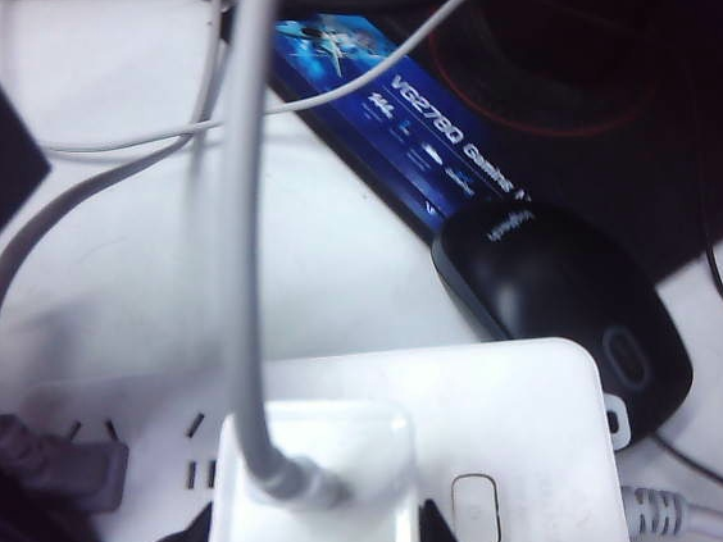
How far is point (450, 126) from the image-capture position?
11.61 inches

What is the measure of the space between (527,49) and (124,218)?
0.223 metres

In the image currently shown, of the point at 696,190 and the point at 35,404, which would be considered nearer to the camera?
the point at 35,404

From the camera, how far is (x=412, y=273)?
26.9cm

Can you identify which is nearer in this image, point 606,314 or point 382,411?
point 382,411

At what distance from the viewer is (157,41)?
0.324 meters

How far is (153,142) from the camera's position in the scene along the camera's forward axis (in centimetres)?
29.5

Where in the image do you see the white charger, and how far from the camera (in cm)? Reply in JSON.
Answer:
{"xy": [317, 510], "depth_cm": 8.8}

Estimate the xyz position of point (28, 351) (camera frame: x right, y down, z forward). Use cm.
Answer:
(-13.7, 3.3, 24.4)

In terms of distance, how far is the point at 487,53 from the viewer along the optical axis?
0.314 metres

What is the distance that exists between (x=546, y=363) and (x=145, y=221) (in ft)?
0.645

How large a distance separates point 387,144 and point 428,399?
6.44 inches

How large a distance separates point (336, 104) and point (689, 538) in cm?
24.5

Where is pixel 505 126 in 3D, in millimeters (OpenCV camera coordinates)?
(73, -74, 296)

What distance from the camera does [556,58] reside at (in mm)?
309

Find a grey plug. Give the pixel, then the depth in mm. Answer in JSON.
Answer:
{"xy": [54, 470], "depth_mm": 162}

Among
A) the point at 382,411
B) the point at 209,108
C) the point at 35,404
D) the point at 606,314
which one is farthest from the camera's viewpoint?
the point at 209,108

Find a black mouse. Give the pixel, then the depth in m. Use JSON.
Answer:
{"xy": [562, 309], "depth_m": 0.216}

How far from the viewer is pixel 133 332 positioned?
0.250 m

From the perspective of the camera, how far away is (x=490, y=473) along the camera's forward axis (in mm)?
148
